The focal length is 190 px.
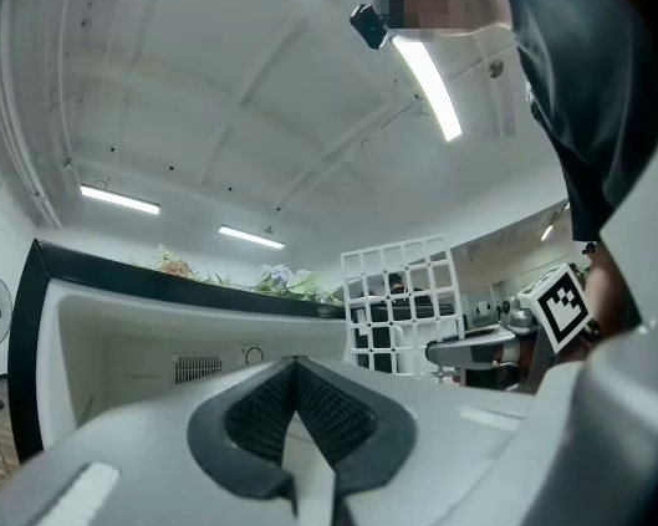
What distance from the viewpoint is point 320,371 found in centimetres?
8.9

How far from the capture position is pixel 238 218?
151.11 inches

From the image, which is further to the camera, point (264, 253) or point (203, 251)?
point (264, 253)

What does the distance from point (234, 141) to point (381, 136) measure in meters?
2.260

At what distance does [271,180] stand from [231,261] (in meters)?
2.260

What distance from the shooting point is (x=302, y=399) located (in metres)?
0.093

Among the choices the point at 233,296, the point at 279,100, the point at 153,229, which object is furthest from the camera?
the point at 153,229

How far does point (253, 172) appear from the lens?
9.850 ft

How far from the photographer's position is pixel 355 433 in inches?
2.41

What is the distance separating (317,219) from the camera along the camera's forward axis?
14.710ft

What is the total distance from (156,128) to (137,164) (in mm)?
878

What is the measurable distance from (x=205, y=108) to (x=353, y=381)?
319.5cm

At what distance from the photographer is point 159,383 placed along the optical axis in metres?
0.193

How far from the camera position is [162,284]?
10.5 cm

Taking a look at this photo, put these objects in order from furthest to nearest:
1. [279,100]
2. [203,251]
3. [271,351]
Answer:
[203,251], [279,100], [271,351]

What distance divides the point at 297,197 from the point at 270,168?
809 millimetres

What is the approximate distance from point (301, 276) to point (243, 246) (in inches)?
188.39

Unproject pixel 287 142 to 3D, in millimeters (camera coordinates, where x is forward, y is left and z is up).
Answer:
(2626, 595, 1914)

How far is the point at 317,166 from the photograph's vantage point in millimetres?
3122

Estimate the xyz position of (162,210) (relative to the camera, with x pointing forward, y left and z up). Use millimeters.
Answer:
(2958, 3448, 1149)

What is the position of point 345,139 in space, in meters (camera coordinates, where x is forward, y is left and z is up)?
(2.690, -0.300, 1.935)

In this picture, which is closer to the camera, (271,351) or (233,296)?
(233,296)
